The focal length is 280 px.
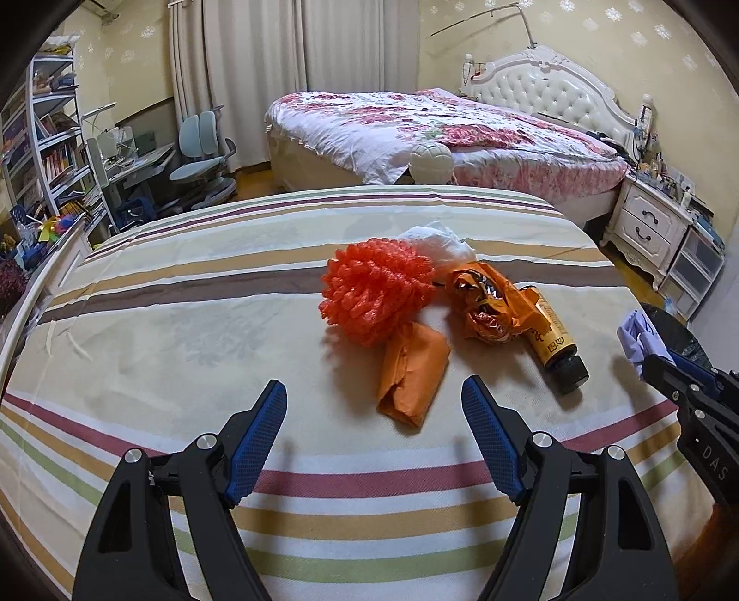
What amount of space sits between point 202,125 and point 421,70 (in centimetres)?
240.9

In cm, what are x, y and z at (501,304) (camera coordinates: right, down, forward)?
(6.7, -0.3, 13.9)

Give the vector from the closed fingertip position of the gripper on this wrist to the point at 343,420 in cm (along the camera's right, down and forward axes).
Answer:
(-1.4, 1.9, 0.1)

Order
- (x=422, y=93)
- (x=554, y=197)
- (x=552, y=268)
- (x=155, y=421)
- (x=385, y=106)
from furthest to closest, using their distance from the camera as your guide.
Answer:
(x=422, y=93), (x=385, y=106), (x=554, y=197), (x=552, y=268), (x=155, y=421)

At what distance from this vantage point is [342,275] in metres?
0.123

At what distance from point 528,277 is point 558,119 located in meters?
2.225

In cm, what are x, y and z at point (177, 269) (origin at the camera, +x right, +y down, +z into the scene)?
(-19.4, -4.1, 22.9)

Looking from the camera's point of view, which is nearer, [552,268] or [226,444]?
[226,444]

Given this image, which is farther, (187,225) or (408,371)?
(187,225)

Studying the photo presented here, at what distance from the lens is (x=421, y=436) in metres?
0.125

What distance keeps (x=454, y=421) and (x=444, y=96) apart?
8.348ft

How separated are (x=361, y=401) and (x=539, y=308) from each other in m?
0.118

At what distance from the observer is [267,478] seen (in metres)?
0.109

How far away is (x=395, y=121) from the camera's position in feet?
2.299

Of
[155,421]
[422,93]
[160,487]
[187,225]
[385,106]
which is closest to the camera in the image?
[160,487]

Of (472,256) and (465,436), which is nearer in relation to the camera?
(465,436)

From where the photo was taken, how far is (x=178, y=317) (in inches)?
7.19

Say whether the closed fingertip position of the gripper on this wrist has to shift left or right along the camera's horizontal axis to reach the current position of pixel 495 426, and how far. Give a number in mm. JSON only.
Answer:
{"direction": "right", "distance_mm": 39}

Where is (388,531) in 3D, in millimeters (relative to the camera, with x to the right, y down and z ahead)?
(6, 93, 93)

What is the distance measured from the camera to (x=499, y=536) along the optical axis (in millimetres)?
86

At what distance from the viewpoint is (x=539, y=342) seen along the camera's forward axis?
146 millimetres

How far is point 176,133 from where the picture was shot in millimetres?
1711

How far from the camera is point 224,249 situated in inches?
9.68

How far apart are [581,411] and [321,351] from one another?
0.160 metres

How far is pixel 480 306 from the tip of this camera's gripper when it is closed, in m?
0.069

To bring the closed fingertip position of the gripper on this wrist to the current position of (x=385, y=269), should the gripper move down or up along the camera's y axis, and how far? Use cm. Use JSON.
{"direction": "up", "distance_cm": 5.3}

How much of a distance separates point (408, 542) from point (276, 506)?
0.059m
